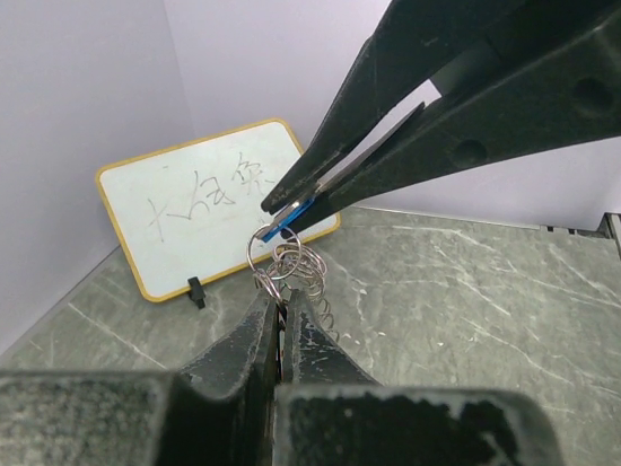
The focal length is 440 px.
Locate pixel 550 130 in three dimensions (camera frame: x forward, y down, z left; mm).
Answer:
(93, -22, -50)

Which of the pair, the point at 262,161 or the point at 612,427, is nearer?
the point at 612,427

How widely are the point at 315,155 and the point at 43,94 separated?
0.56 m

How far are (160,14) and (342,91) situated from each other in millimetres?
720

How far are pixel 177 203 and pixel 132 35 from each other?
282 millimetres

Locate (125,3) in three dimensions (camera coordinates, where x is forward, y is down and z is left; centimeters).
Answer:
(65.4, -33.7, 27.2)

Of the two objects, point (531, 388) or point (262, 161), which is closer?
point (531, 388)

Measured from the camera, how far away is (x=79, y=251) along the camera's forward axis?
0.65 meters

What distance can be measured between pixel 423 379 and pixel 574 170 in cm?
41.2

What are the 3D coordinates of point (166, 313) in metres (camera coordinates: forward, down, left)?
(0.571, 0.105, 0.188)

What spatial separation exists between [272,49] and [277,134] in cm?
13.6

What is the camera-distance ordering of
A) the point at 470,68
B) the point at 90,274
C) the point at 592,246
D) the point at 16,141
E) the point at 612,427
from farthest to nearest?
1. the point at 90,274
2. the point at 592,246
3. the point at 16,141
4. the point at 612,427
5. the point at 470,68

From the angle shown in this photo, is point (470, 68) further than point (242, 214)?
No

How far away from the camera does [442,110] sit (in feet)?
0.37

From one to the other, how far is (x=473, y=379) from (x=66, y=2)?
2.201 ft

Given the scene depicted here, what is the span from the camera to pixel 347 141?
0.13 metres

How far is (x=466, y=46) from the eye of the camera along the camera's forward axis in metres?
0.10

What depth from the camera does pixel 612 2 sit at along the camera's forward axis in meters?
0.08

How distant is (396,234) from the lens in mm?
677

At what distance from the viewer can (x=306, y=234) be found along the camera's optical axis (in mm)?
643

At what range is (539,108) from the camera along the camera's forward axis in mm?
92

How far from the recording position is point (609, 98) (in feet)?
0.26

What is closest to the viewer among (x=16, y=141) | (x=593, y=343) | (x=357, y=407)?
(x=357, y=407)
